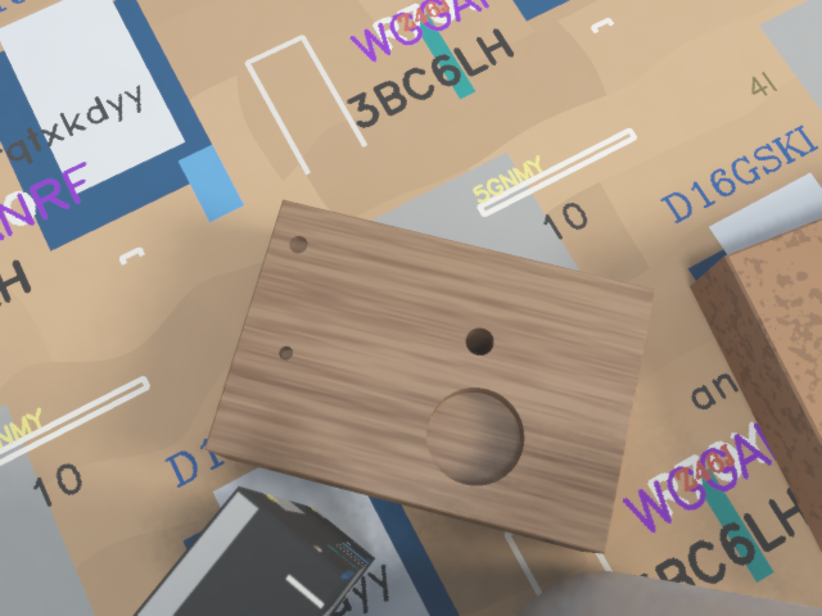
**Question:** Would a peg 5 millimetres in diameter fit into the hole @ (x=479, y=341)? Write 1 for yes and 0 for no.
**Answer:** 1

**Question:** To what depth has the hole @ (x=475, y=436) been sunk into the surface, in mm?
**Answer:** 9

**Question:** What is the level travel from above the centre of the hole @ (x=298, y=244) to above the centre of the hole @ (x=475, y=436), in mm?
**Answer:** 81

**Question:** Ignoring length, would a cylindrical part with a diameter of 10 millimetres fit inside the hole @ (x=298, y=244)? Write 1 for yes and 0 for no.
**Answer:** 0

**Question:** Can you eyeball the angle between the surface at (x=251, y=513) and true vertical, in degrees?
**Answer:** 89

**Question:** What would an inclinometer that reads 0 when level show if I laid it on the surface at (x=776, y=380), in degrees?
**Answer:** 90

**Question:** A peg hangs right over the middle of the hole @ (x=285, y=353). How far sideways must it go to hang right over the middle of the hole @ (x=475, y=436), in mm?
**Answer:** 62

